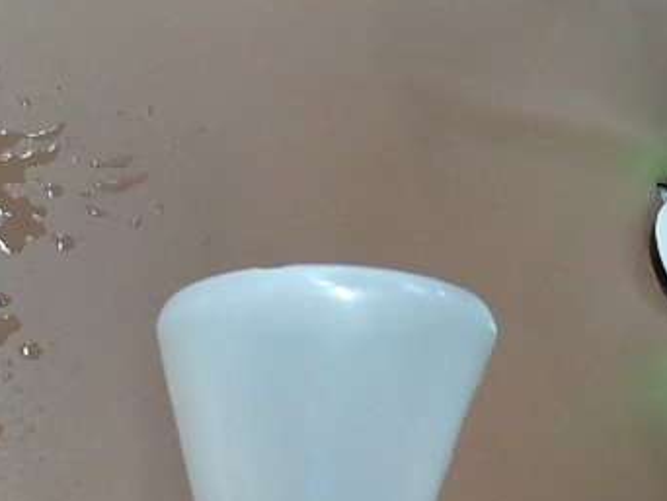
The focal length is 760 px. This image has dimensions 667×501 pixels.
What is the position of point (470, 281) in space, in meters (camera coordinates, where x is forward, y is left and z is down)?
(0.525, -0.096, 0.022)

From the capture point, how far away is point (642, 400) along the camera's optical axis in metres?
0.533

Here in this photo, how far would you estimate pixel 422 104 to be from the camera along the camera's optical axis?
0.601 meters

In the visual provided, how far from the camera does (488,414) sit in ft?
1.554

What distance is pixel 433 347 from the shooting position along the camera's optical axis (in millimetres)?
127

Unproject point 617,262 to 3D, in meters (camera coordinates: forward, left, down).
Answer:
(0.597, -0.228, 0.010)

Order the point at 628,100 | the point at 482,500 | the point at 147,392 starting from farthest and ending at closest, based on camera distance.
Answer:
the point at 628,100, the point at 482,500, the point at 147,392

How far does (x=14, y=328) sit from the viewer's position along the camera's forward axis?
15.33 inches

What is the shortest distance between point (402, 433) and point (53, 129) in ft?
1.293

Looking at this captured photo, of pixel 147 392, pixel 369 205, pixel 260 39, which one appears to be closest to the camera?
pixel 147 392

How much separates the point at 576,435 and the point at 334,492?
41.7 centimetres

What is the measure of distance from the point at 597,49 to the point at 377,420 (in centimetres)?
70.7

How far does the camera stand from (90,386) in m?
0.388

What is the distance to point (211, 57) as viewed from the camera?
0.540 meters

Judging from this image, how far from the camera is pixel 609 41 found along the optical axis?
0.760m

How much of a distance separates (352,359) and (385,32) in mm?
544

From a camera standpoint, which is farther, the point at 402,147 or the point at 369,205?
the point at 402,147

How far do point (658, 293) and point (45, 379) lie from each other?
462mm

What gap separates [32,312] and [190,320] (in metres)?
0.295

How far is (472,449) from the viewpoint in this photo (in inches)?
17.91

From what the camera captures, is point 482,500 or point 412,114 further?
point 412,114

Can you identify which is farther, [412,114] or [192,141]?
[412,114]

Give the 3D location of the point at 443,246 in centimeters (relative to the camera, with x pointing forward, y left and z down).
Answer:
(53.3, -7.8, -0.2)
